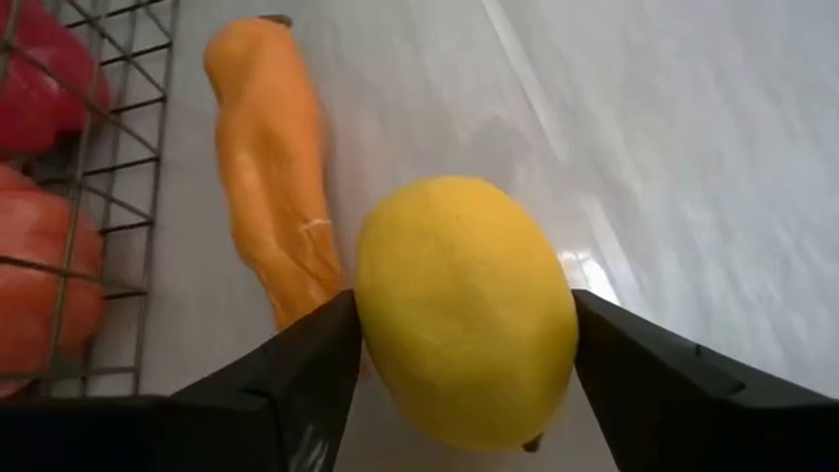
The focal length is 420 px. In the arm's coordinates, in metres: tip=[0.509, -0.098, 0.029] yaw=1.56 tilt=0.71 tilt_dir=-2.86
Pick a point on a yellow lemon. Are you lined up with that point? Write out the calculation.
Yellow lemon: pixel (467, 308)
Spot straight below the gripper: (464, 309)
Offset right in the picture ≈ 0.004 m
Offset up in the picture ≈ -0.003 m
Picture right, in the arm's axes = (cos(yaw), sin(yaw)) = (cos(1.56), sin(1.56)) = (0.011, 1.000)
Picture up, in the arm's axes = (-sin(yaw), cos(yaw)) = (-1.000, 0.011)
Move = offset right × picture right + offset up × picture up = 0.004 × (0.011, 1.000) + (-0.003) × (-1.000, 0.011) = (0.003, 0.004) m
Goal = tip + move = (0.509, -0.098) + (0.003, 0.004) = (0.512, -0.094) m
Length of the move = √(0.003² + 0.004²) = 0.005 m
Lined up (within 0.02 m)? 0.005 < 0.02, so yes
